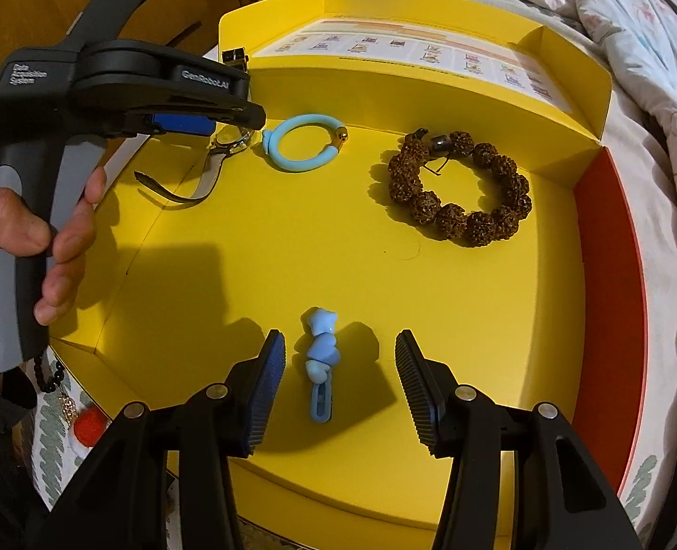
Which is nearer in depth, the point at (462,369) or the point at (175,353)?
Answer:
Pretty sure it's the point at (462,369).
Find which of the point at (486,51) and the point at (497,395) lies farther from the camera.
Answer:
Farther: the point at (486,51)
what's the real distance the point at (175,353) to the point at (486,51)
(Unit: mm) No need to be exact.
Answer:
I get 383 millimetres.
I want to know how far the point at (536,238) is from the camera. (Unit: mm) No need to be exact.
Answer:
It's roughly 157 millimetres from the lens.
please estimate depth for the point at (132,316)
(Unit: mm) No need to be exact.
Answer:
Roughly 167 millimetres.
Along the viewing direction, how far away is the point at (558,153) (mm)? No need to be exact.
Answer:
Its depth is about 156 millimetres.
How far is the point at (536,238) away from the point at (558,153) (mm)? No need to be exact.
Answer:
Roughly 74 millimetres.
